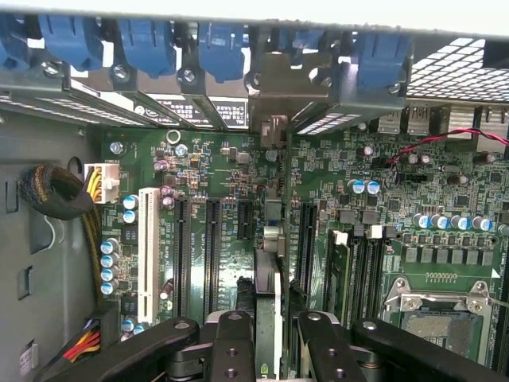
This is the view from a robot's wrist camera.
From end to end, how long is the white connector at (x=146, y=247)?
8.7 centimeters end to end.
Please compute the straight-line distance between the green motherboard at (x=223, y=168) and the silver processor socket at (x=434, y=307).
That's roughly 17.3 centimeters.
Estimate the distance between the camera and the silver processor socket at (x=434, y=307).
Estimated at 21.3 centimeters.
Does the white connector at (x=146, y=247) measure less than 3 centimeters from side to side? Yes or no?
yes
